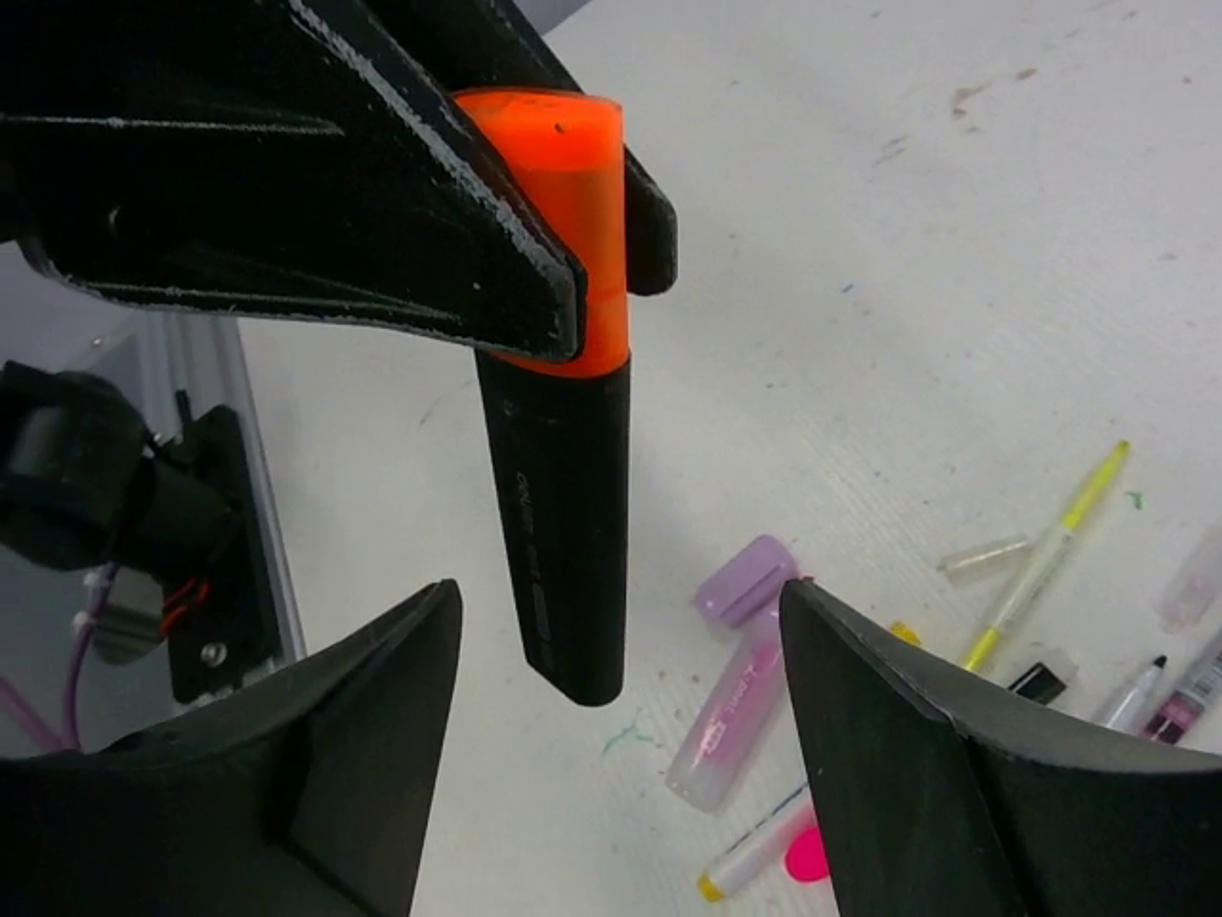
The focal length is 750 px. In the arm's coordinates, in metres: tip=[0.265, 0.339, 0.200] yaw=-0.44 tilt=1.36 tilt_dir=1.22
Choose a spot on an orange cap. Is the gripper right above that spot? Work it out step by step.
Orange cap: pixel (568, 191)
Where the gripper would land: (619, 560)
Gap right in the image ≈ 0.026 m (measured in the arm's xy plane; from this camera angle, the point appears left of the landing spot)
Gap up in the image ≈ 0.015 m
Image right, in the arm's axes = (cos(yaw), sin(yaw)) = (cos(-0.44), sin(-0.44)) = (0.905, -0.426)
Image up, in the arm's axes = (-sin(yaw), cos(yaw)) = (0.426, 0.905)
Move = gap right × image right + gap up × image up = 0.026 × (0.905, -0.426) + 0.015 × (0.426, 0.905) = (0.030, 0.002) m
New position = tip + move = (0.265, 0.339) + (0.030, 0.002) = (0.295, 0.341) m
Length of the move = √(0.030² + 0.002²) = 0.030 m
Lined up (within 0.02 m)? 0.030 ≥ 0.02, so no
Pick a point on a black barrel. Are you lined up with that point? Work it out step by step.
Black barrel: pixel (564, 516)
Where the gripper would land: (619, 560)
Gap right in the image ≈ 0.006 m (measured in the arm's xy plane; from this camera angle, the point appears left of the landing spot)
Gap up in the image ≈ -0.006 m (measured in the arm's xy plane; from this camera angle, the point appears above the landing spot)
Image right, in the arm's axes = (cos(yaw), sin(yaw)) = (cos(-0.44), sin(-0.44)) = (0.905, -0.426)
Image up, in the arm's axes = (-sin(yaw), cos(yaw)) = (0.426, 0.905)
Move = gap right × image right + gap up × image up = 0.006 × (0.905, -0.426) + (-0.006) × (0.426, 0.905) = (0.003, -0.008) m
New position = tip + move = (0.265, 0.339) + (0.003, -0.008) = (0.268, 0.331) m
Length of the move = √(0.003² + (-0.008)²) = 0.009 m
Lined up (within 0.02 m)? 0.009 < 0.02, so yes
